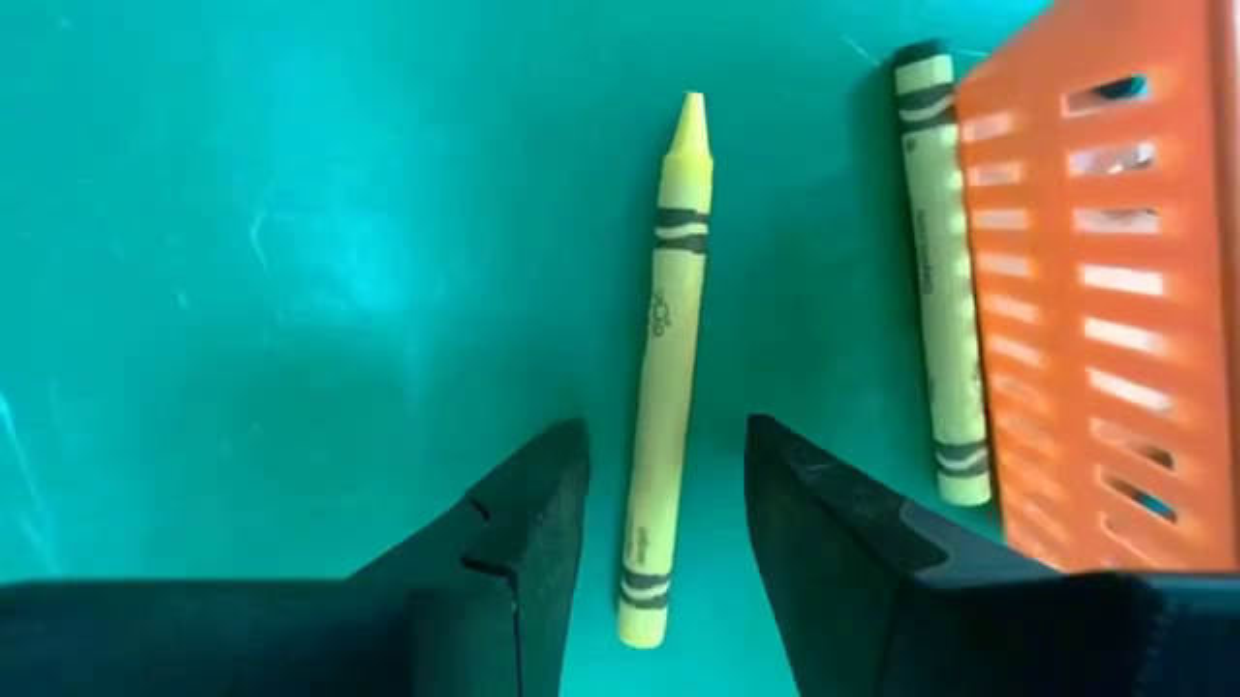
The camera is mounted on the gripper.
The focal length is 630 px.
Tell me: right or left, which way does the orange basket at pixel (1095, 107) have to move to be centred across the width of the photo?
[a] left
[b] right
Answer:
a
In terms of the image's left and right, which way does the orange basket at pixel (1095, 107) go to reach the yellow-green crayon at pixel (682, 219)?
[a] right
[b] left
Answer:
b
